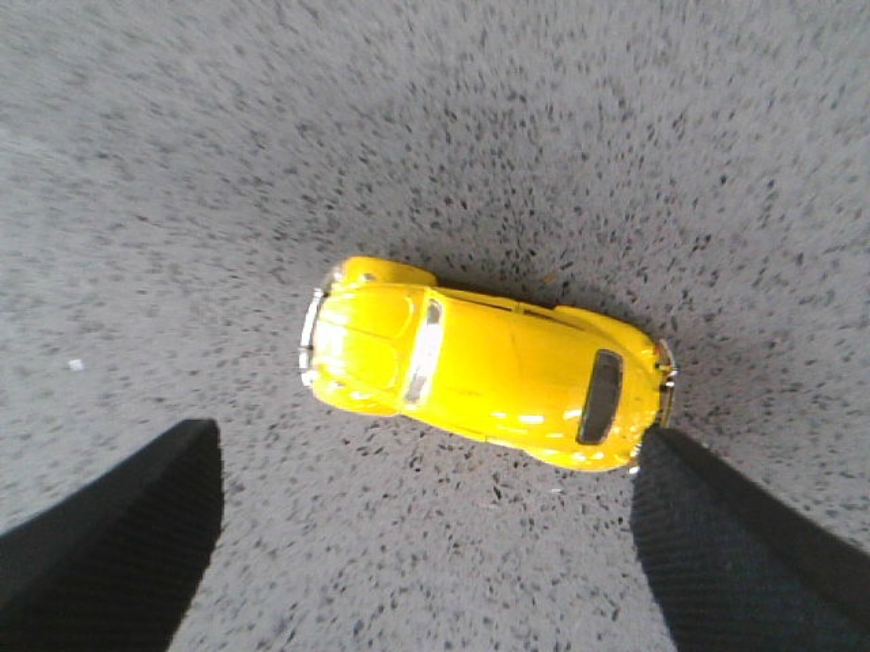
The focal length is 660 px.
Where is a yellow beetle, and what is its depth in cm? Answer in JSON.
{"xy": [563, 383], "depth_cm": 17.5}
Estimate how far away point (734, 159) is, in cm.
21.5
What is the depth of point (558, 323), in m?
0.185
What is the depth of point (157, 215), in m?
0.227
